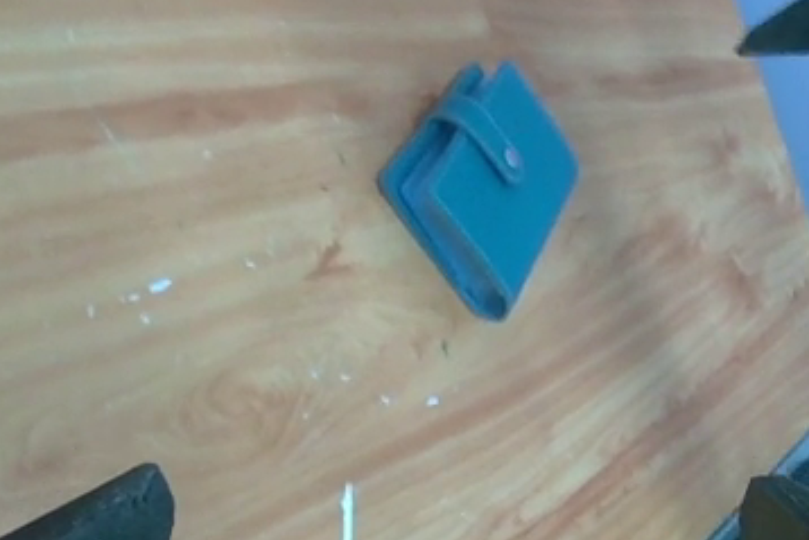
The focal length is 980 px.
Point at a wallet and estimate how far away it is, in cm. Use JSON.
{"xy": [480, 179], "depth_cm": 41.4}
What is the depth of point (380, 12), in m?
0.426
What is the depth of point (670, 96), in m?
0.624
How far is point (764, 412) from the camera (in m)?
0.626
